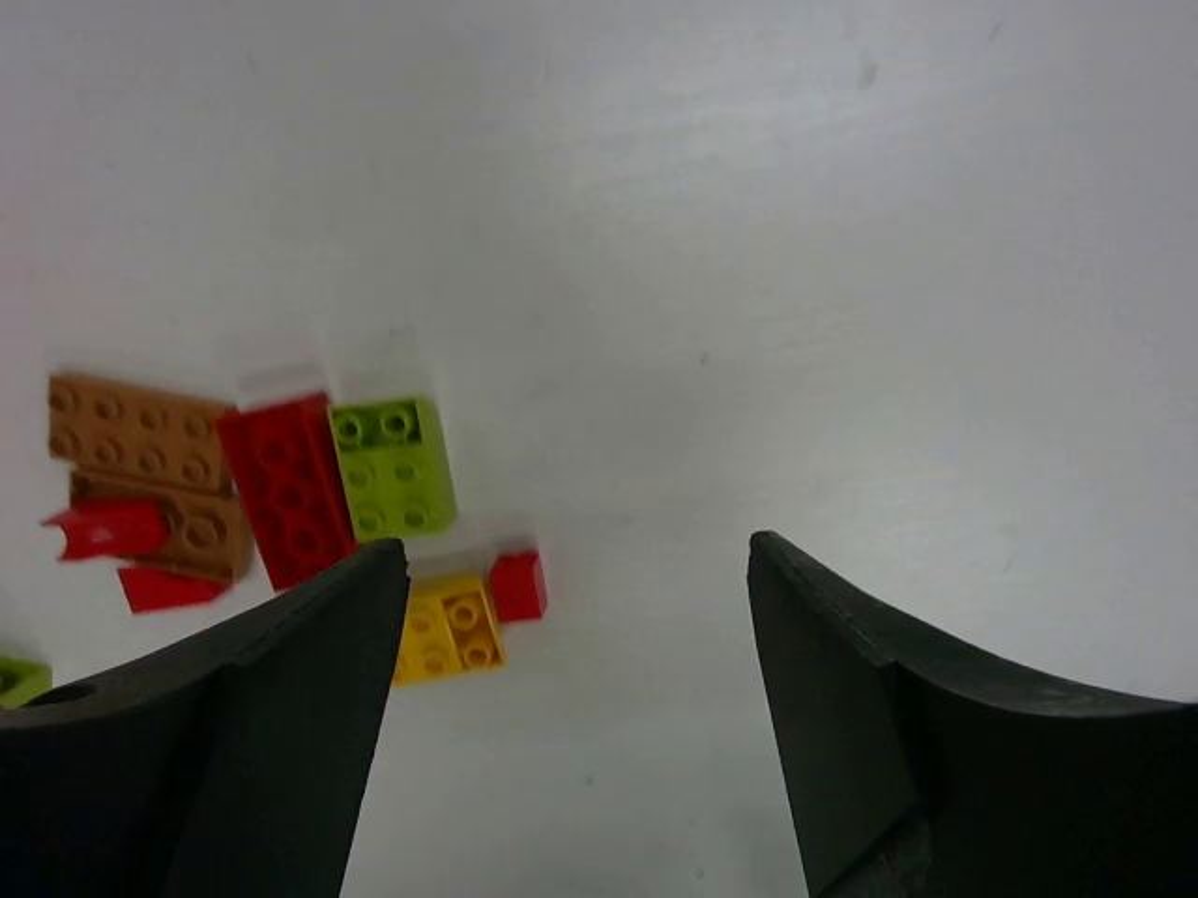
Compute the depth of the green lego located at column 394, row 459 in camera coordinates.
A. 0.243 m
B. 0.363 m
A.
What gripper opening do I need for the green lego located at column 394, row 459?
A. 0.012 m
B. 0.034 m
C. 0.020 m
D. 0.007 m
B.
